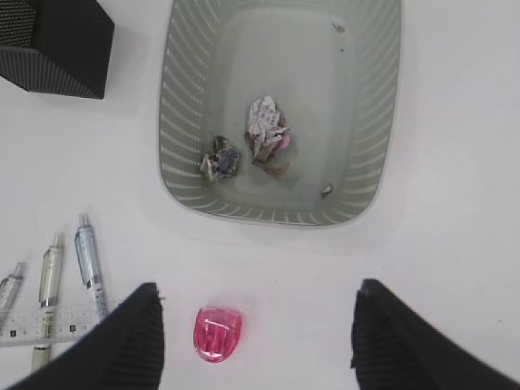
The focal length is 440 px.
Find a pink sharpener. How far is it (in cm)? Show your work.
Location: (217, 333)
Endpoints: (218, 307), (218, 362)
Span in the image = 362 - 307 = 55 px
Actual span: about 4.2 cm
Depth = focal length * actual span / span in the image = 440 * 4.2 / 55 = 33.6 cm
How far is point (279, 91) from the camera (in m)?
0.39
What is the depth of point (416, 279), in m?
0.37
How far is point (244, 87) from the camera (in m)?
0.39
